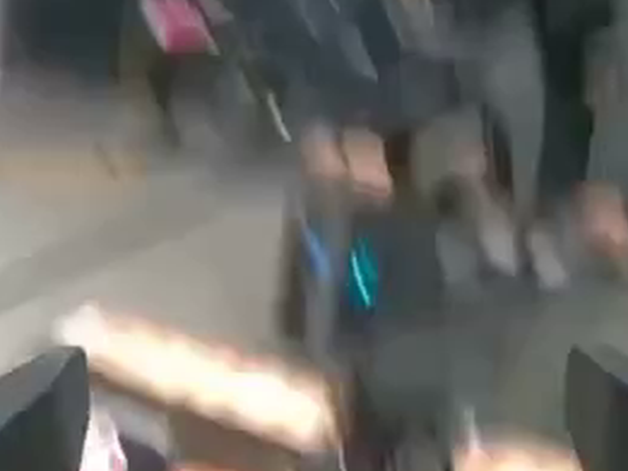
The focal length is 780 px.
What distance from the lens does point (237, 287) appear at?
3260 millimetres

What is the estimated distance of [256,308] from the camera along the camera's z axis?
10.104 feet

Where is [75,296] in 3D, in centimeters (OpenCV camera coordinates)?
(-92.1, 23.6, 295.1)

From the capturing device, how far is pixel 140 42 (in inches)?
184.91

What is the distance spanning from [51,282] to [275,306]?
0.897m

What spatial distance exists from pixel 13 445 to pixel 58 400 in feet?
0.042

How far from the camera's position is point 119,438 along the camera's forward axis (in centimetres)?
66.5

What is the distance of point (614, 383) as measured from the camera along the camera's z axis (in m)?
0.097

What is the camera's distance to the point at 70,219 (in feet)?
12.267

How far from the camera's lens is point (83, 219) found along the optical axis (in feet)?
12.354

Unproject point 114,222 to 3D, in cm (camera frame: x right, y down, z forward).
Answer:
(-98.9, -6.5, 379.0)

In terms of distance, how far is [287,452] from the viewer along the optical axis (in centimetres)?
77.5

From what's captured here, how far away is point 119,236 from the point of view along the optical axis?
11.882 ft

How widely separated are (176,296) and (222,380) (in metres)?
2.226

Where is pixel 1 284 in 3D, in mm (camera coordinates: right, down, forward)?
(-1221, 192, 2960)
